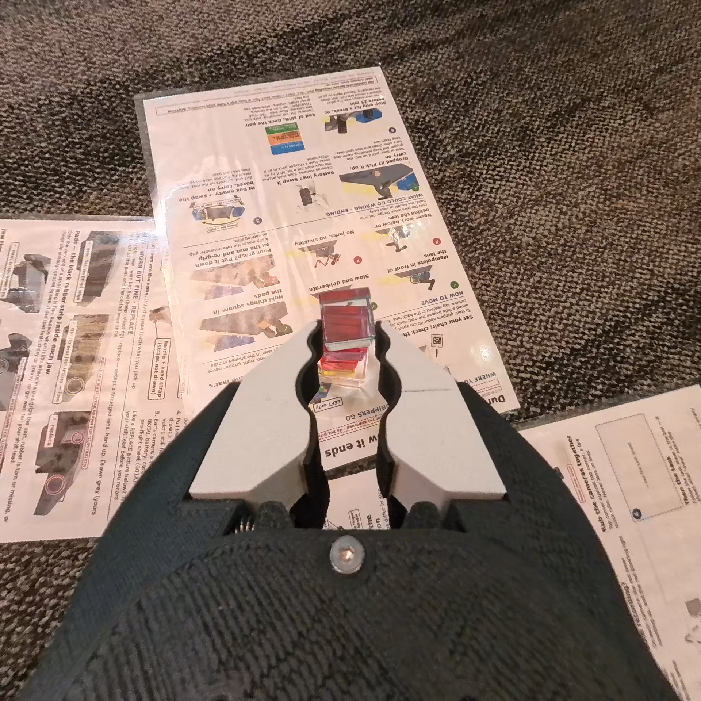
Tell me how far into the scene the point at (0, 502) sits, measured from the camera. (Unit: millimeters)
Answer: 229
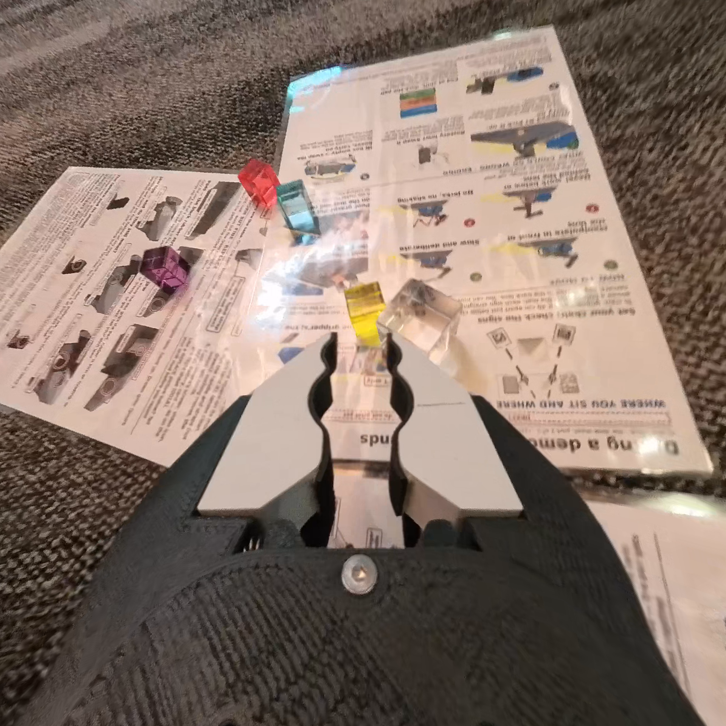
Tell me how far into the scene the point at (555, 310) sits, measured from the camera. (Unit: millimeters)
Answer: 205
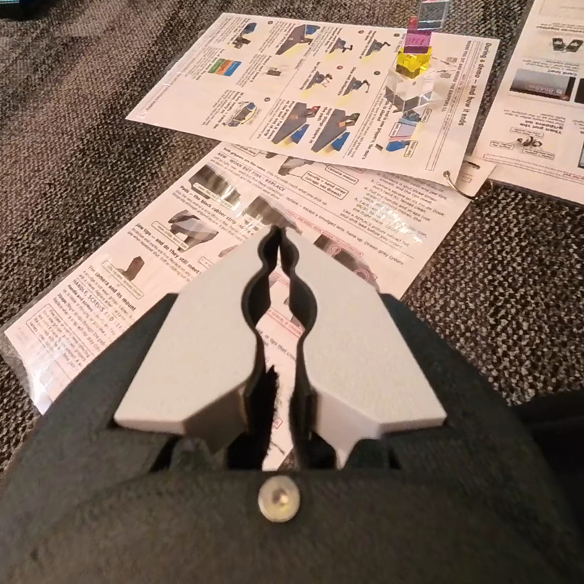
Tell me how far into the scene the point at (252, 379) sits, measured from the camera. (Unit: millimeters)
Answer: 74
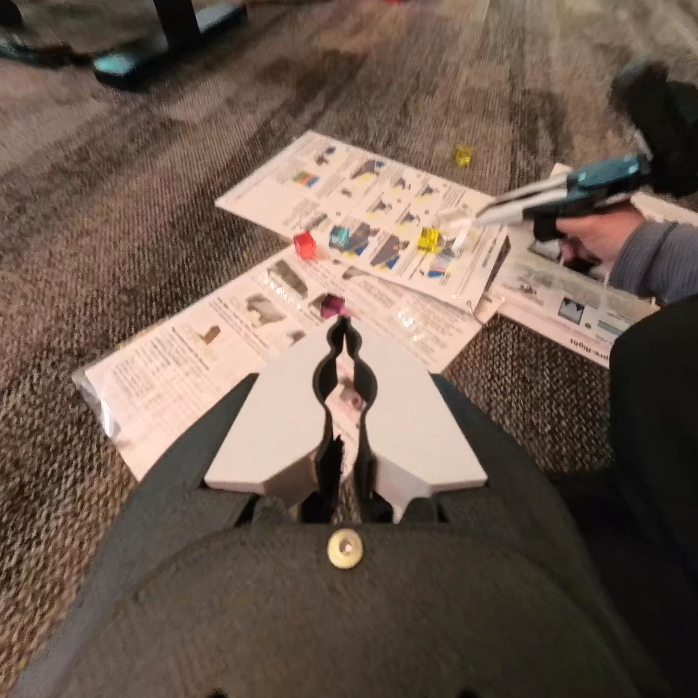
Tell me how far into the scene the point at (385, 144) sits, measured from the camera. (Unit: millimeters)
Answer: 593
